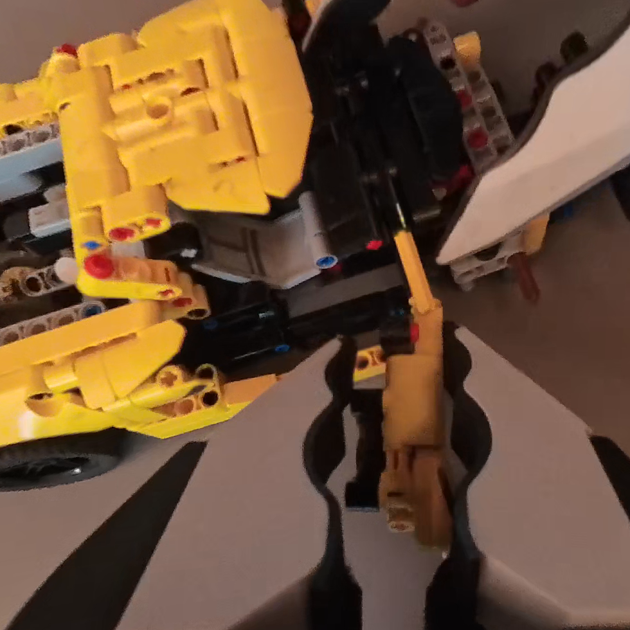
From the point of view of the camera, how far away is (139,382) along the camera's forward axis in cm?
14.3

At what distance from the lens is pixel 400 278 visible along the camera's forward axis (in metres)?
0.155

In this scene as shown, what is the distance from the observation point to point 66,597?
69mm

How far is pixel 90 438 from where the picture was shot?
16.5 cm

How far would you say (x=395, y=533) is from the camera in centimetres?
15.3

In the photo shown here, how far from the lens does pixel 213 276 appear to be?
0.162 meters

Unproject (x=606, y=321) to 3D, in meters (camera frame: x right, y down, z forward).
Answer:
(0.096, 0.003, 0.157)

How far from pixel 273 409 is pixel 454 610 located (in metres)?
0.093

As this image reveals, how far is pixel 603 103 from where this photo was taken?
107 millimetres

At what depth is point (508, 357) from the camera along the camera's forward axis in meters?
0.163

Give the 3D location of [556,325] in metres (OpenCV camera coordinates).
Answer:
(0.081, 0.004, 0.161)

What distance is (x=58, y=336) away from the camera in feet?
0.491

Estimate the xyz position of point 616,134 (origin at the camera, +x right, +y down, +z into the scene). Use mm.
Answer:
(65, -38, 107)
